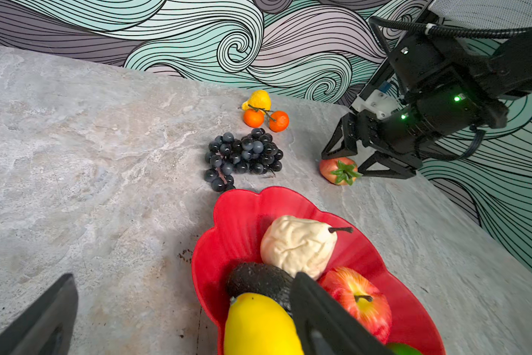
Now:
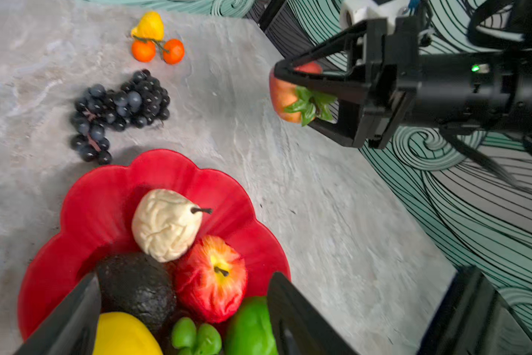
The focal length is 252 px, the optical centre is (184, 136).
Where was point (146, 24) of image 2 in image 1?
[256, 98]
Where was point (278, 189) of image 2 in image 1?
[401, 261]
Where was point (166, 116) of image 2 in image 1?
[279, 168]
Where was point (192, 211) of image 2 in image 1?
[330, 230]
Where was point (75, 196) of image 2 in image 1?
[222, 205]
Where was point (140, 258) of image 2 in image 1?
[277, 268]
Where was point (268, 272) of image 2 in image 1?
[410, 333]
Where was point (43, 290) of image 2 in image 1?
[205, 267]
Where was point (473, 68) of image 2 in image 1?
moved
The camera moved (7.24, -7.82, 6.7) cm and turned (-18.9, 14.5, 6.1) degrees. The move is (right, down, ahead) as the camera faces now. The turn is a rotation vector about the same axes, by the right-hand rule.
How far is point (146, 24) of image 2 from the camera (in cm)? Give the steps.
Same point in image 1: (256, 98)
Lens distortion: small, but non-square pixels can throw off triangulation
Depth ~ 45.7 cm
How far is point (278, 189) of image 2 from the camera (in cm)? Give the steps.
Same point in image 1: (401, 261)
Lens distortion: small, but non-square pixels can throw off triangulation
Depth ~ 41.0 cm
